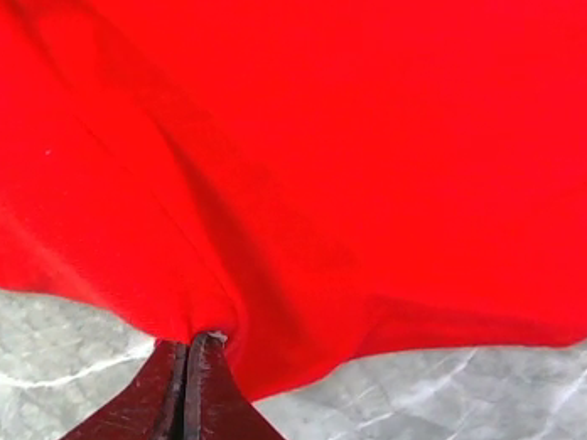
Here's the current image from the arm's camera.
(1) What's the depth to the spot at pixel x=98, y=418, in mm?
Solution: 91
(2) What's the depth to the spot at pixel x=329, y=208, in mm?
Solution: 208
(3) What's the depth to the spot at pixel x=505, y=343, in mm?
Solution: 208
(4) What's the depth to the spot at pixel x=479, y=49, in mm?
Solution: 198
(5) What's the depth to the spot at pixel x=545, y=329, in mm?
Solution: 204
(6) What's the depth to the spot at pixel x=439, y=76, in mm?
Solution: 200
